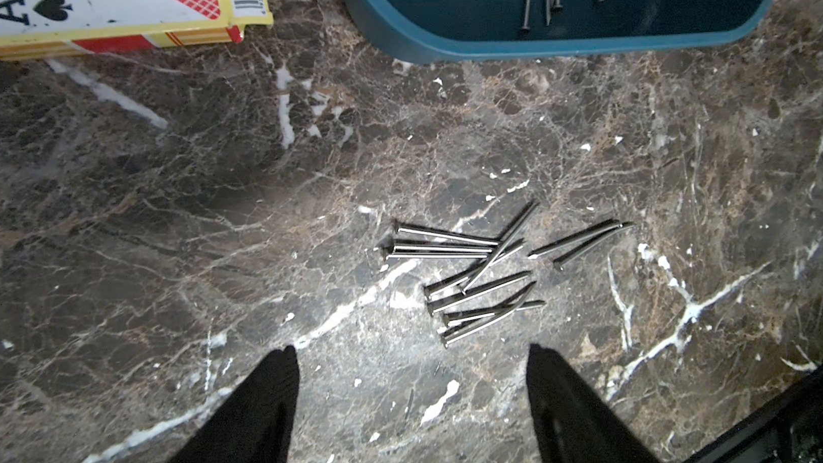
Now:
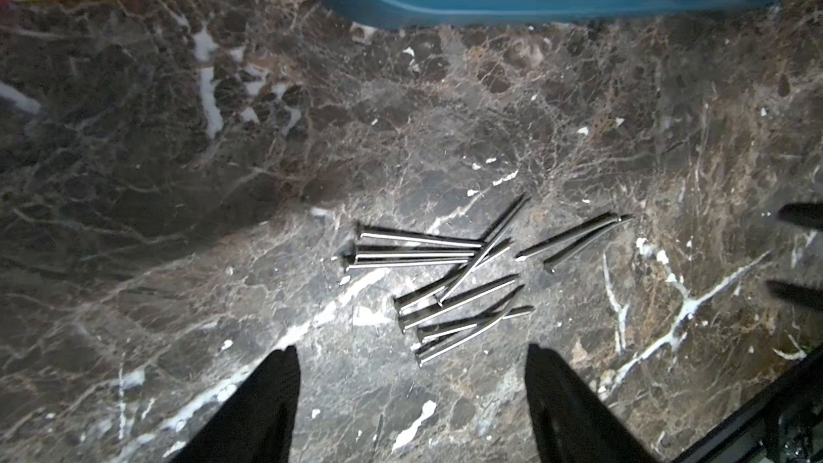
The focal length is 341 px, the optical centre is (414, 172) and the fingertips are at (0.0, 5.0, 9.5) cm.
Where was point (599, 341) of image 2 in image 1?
[606, 337]
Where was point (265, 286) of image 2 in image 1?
[321, 269]
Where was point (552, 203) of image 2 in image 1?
[559, 209]
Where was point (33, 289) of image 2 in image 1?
[152, 262]
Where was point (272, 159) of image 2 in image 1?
[330, 166]
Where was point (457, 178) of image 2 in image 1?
[477, 185]
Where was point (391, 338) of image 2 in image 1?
[421, 321]
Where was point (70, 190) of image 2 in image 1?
[183, 186]
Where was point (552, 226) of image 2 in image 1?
[560, 230]
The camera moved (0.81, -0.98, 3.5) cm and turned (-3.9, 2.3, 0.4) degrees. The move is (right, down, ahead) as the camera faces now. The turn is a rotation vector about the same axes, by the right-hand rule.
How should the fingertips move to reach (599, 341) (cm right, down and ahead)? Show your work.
Same point in image 1: (606, 337)
Lens distortion: small
With the camera's turn undone = (606, 337) rotated by (3.9, -2.3, -0.4) degrees = (584, 305)
Parallax in y = 305 - 341 = -36 px
Pixels from centre = 305 - 172 = 133 px
Depth = (focal length * move down - pixels from centre * move ahead) / parallax = (341 * (-0.98) - 133 * 3.5) / (-36) = (-334.18 - 465.5) / (-36) = -799.68 / (-36) = 22.2 cm
Right of the camera ~ 12.1 cm
Down from the camera ~ 10.3 cm
From the fingertips = (right, down, depth) - fingertips = (12.1, 10.3, 22.2) - (0.0, 5.0, 9.5) = (12.1, 5.3, 12.7) cm
Would closing now pinch that exact spot? no
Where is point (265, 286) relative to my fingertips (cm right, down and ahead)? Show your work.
Same point in image 1: (321, 269)
Lens distortion: small
With the camera's turn undone = (321, 269) rotated by (3.9, -2.3, -0.4) degrees = (308, 246)
Parallax in x = 308 - 265 = 43 px
Pixels from centre = 308 - 414 = -106 px
Depth = (focal length * move right - pixels from centre * move ahead) / parallax = (341 * 0.81 - (-106) * 3.5) / 43 = (276.21 - (-371)) / 43 = 647.21 / 43 = 15.1 cm
Right of the camera ~ -6.6 cm
Down from the camera ~ 4.7 cm
From the fingertips = (right, down, depth) - fingertips = (-6.6, 4.7, 15.1) - (0.0, 5.0, 9.5) = (-6.6, -0.3, 5.6) cm
Would closing now pinch that exact spot? no
